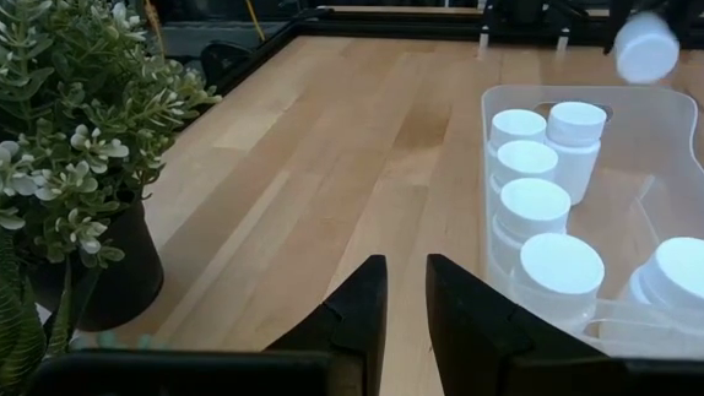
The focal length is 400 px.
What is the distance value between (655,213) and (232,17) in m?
3.647

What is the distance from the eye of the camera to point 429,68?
54.1 centimetres

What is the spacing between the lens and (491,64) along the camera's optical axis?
536 mm

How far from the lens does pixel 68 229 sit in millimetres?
151

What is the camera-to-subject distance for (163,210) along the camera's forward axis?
34.9 centimetres

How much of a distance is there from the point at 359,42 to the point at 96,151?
1.796 ft

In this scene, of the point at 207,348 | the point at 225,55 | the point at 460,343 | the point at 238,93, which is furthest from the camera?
the point at 225,55

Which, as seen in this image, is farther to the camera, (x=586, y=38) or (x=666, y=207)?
(x=586, y=38)

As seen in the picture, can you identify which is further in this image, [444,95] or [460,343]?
[444,95]

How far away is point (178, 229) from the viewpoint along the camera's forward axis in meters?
0.327

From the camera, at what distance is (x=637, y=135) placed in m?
0.380

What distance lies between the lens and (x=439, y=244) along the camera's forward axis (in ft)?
0.959

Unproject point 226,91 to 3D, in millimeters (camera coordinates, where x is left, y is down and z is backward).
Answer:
(165, -140, -524)

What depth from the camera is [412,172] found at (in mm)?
364

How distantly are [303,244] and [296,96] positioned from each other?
0.262m

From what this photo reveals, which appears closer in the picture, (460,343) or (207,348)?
(460,343)

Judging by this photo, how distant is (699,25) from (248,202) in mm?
641

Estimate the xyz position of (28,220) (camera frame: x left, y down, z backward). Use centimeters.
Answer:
(12.0, 0.8, -14.7)

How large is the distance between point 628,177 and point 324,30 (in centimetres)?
51.6

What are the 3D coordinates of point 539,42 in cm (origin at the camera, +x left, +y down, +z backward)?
(-27.0, -22.5, -56.9)

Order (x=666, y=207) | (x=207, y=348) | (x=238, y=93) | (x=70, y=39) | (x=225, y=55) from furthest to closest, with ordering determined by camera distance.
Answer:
(x=225, y=55)
(x=238, y=93)
(x=666, y=207)
(x=207, y=348)
(x=70, y=39)

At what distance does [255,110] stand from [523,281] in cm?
38.7

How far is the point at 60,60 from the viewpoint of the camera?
160 mm
